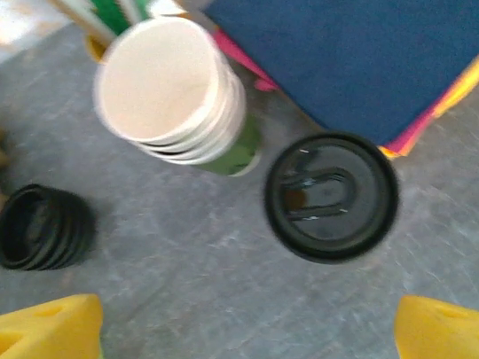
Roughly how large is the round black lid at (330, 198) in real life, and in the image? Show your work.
Real size ≈ 8.3 cm
Opposite edges: (265, 198), (397, 198)
Apparent size = 397 − 265 = 132 px
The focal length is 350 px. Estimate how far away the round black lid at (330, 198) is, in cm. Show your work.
Depth = focal length × real size ÷ apparent size = 350 × 8.3 ÷ 132 = 22.0 cm
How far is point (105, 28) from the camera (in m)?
0.319
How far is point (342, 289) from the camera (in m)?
0.316
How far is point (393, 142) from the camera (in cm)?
26.2
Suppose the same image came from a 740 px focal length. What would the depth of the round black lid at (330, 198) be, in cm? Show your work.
Depth = focal length × real size ÷ apparent size = 740 × 8.3 ÷ 132 = 46.5 cm
